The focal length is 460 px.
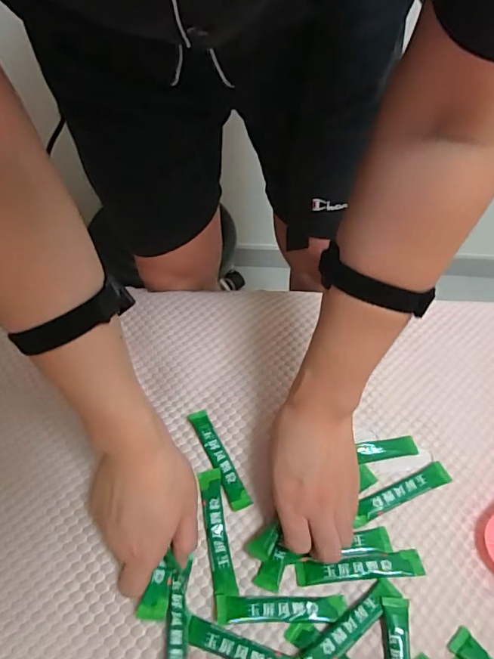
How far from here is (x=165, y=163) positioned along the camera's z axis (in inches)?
20.43

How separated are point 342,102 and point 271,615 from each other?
497 millimetres

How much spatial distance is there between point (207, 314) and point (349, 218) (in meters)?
0.30

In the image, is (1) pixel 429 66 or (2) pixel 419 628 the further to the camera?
(2) pixel 419 628

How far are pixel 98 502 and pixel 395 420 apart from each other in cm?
33.5

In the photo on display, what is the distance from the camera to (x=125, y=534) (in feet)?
1.24

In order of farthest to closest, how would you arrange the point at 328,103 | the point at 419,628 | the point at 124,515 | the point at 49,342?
the point at 328,103
the point at 419,628
the point at 124,515
the point at 49,342

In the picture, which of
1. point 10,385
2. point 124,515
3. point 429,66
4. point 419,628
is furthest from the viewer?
point 10,385

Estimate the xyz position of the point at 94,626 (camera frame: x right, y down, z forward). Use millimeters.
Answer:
(-134, 260, 408)

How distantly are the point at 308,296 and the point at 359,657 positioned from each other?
40.5 cm

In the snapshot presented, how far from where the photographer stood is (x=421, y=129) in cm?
28.5

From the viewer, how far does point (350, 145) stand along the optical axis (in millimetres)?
519

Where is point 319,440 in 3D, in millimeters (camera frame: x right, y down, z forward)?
(63, 97, 409)

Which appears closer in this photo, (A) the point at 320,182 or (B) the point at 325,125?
(B) the point at 325,125

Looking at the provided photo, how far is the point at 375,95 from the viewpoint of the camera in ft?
1.59

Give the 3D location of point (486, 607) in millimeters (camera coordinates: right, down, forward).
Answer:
(223, 258, 432)

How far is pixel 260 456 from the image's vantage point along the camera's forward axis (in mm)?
505

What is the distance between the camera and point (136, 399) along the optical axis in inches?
14.18

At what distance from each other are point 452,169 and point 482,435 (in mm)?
358

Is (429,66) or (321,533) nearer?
(429,66)

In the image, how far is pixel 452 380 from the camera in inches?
22.64

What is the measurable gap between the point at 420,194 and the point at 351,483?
0.855 feet

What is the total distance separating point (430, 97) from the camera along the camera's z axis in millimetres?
275
